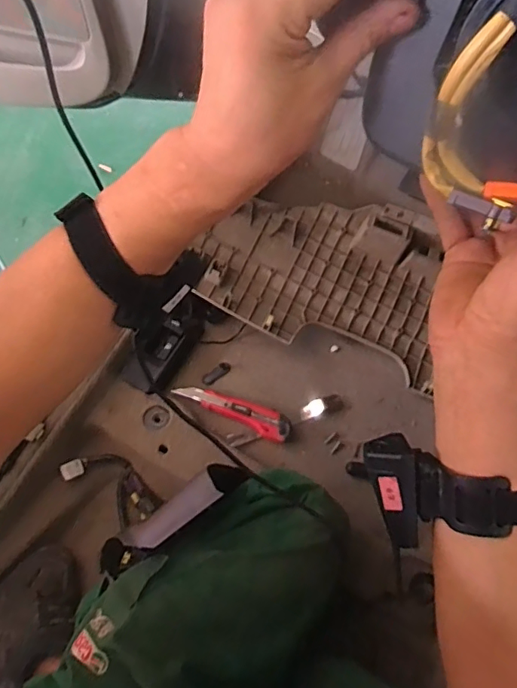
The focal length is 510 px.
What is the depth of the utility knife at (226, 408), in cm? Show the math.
Edge pixels: (178, 387), (286, 442)
Real size parallel to the image plane ≈ 18.6 cm
Size in pixels = √((286 - 178)² + (442 - 387)²) = 121 px
Depth = focal length × real size / size in pixels = 510 × 18.6 / 121 = 78.4 cm
